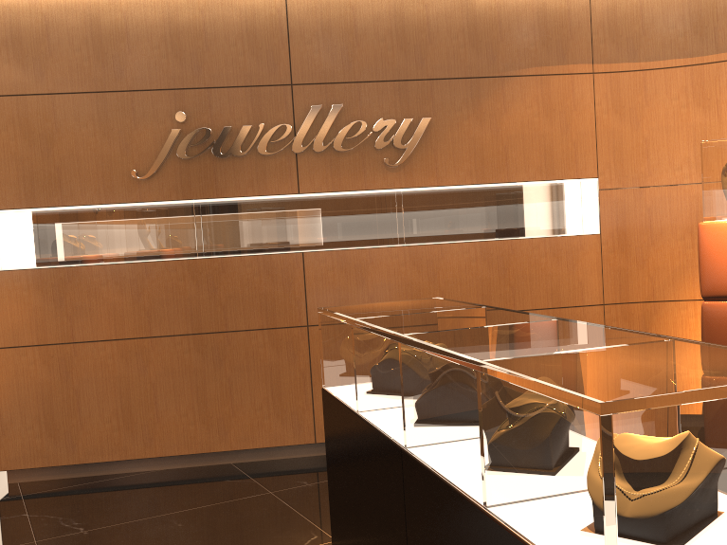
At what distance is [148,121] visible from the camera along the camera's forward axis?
574cm

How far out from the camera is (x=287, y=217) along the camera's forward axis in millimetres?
5843

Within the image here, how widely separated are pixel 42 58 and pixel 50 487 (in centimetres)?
284

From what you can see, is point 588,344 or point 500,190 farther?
point 500,190

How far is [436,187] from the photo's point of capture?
5908mm

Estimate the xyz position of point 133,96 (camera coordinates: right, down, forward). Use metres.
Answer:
(-1.54, -1.18, 5.73)

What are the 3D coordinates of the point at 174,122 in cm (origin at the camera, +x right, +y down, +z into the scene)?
(-127, -101, 576)

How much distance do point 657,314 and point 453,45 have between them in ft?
7.93

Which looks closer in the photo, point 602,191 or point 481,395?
point 481,395

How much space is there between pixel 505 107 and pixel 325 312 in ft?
9.20

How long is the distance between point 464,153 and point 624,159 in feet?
3.82

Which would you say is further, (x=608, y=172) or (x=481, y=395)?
(x=608, y=172)

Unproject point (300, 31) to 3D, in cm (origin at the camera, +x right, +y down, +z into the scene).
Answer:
(-43, -165, 579)

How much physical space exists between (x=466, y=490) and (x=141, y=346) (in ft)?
13.2

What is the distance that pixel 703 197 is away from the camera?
5125 millimetres

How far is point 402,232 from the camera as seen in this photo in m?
5.91

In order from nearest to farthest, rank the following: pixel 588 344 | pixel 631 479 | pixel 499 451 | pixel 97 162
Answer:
pixel 631 479
pixel 499 451
pixel 588 344
pixel 97 162

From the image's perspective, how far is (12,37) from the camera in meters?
5.66

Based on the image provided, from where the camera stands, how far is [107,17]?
5.70 meters

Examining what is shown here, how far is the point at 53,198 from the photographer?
572 cm

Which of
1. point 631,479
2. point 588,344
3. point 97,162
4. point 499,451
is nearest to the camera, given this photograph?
point 631,479

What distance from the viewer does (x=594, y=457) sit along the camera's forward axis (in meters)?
1.53

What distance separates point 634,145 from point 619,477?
487 cm
